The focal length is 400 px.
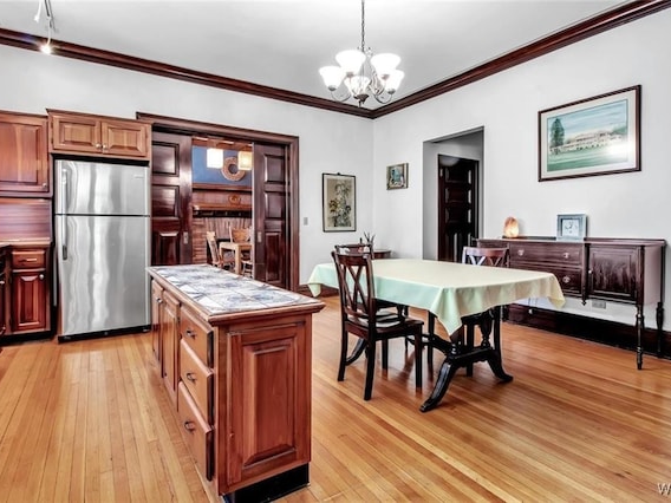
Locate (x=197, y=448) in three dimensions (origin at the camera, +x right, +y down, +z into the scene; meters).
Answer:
(-0.56, 0.81, 1.68)

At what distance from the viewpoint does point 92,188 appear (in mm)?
3899

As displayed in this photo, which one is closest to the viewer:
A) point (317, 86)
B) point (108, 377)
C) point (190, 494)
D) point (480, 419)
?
point (190, 494)

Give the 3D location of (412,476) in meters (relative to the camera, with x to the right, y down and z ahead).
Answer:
(0.34, 0.98, 1.74)

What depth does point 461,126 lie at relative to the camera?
5.11 m

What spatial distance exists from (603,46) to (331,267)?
10.6 ft

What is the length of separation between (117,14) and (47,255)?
2.28 metres

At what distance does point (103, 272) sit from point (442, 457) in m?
3.54

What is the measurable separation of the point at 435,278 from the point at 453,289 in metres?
0.37

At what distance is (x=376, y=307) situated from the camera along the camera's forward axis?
261 centimetres

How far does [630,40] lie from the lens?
3436 millimetres

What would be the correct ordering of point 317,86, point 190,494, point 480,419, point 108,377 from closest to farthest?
point 190,494 < point 480,419 < point 108,377 < point 317,86

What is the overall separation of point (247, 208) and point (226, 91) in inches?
164

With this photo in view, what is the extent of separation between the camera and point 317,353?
3480 mm

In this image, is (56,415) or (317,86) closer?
(56,415)

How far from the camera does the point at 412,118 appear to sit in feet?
19.2

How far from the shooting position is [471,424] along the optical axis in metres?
2.18

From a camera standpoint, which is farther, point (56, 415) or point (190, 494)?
point (56, 415)

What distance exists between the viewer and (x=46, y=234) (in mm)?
4169

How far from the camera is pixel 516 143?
14.6 feet

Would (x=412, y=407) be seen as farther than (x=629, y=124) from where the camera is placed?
No

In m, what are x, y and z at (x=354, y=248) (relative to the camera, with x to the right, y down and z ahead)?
(0.21, -0.03, 4.30)

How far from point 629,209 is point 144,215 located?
15.0 ft
